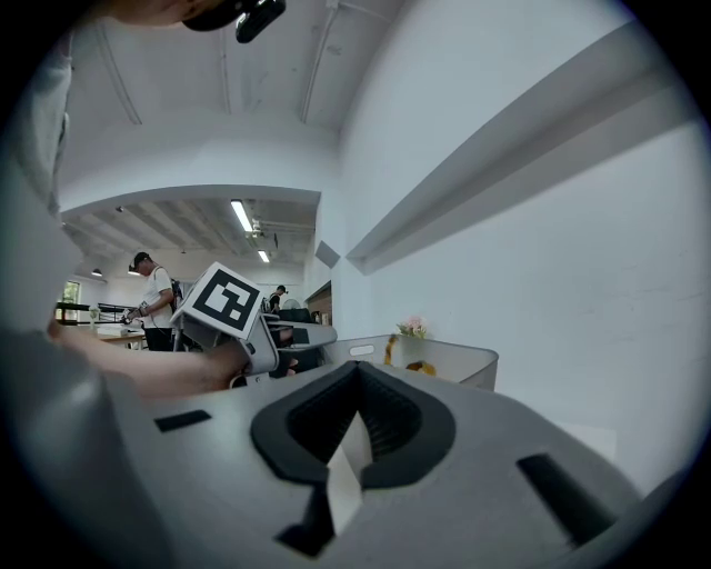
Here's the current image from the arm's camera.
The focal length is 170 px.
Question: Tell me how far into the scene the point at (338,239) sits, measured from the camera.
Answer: That's 128.9 cm.

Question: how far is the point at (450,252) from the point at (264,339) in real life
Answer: It's about 63.0 cm.

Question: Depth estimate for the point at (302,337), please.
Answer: Around 19.7 cm.

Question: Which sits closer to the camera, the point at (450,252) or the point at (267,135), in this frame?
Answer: The point at (450,252) is the nearer one.

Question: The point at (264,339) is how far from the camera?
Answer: The camera is 14.0 cm from the point at (264,339).

